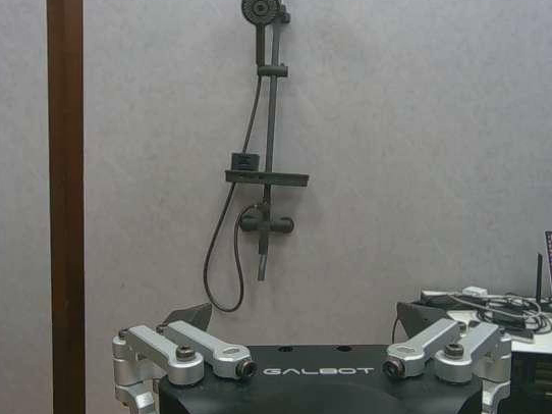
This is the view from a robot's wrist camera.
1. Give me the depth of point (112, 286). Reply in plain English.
It's roughly 1.5m from the lens.
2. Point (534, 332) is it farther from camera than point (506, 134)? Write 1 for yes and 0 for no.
0
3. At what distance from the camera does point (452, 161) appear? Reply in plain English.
It's 1.4m away.
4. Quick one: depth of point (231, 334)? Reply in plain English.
The depth is 1.5m.
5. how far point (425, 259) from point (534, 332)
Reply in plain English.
Roughly 0.5m in a straight line.
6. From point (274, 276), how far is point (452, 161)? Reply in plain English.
0.8m or so.
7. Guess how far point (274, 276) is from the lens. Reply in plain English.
Maybe 1.5m.
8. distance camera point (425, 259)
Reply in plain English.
It's 1.5m away.
